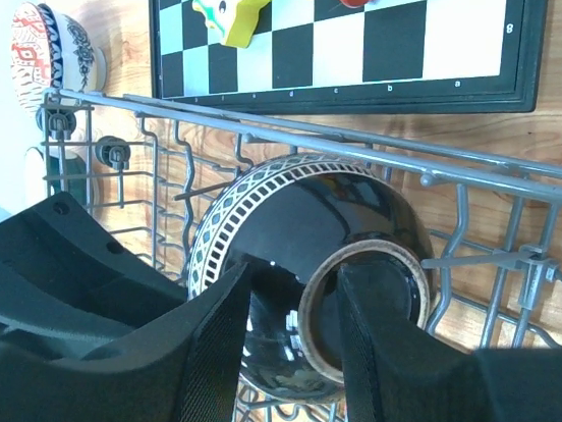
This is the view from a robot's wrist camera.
From the viewpoint of this photo, the spot at <424, 218> is 23 cm away.
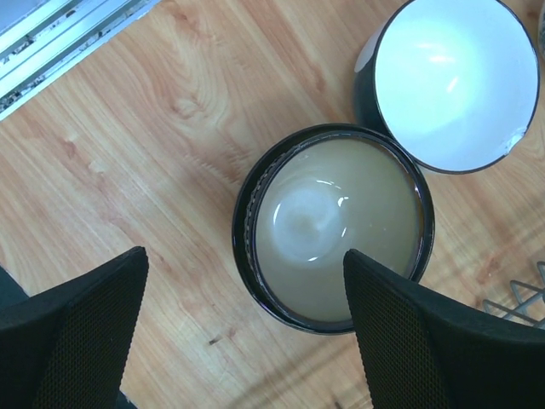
From the viewpoint of this photo, the spot at <217, 164> is 26 cm away.
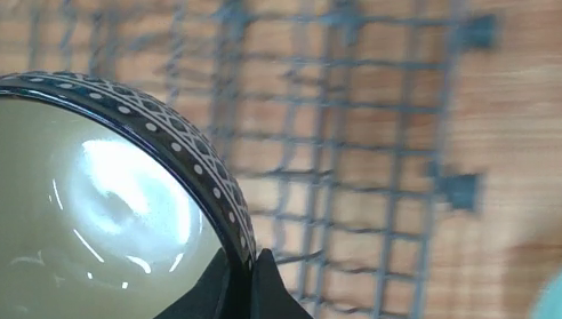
From the viewpoint of this photo, the spot at <239, 100> is 38 cm away.
